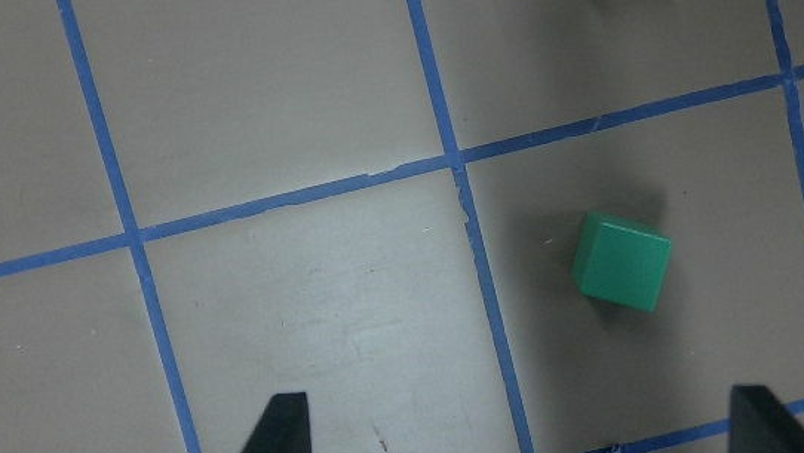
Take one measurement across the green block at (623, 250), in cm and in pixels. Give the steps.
Real span ~ 5.4 cm
Opposite edges: (608, 302), (632, 222)
Span in the image = sqrt((632 - 608)**2 + (302 - 222)**2) = 84 px
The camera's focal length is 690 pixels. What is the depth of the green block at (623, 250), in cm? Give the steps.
Depth = focal length * real span / span in the image = 690 * 5.4 / 84 = 44.4 cm
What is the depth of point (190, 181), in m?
0.495
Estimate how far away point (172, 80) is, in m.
0.485
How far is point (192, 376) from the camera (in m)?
0.513
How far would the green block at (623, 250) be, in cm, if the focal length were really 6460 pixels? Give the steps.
Depth = focal length * real span / span in the image = 6460 * 5.4 / 84 = 415.3 cm
